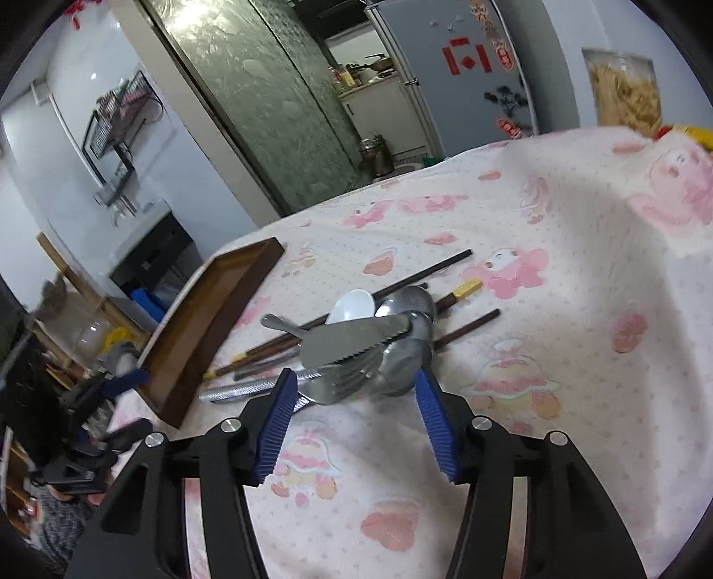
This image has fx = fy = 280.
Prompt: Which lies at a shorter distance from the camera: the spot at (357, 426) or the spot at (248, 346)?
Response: spot at (357, 426)

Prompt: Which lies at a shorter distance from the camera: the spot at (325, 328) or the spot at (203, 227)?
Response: spot at (325, 328)

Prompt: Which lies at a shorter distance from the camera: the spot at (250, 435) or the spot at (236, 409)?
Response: spot at (250, 435)

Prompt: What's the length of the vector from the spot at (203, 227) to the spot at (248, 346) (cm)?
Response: 99.7

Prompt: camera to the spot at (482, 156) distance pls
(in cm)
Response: 30.0

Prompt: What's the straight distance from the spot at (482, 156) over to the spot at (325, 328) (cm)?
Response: 30.3

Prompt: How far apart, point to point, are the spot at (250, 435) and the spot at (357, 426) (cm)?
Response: 9.7

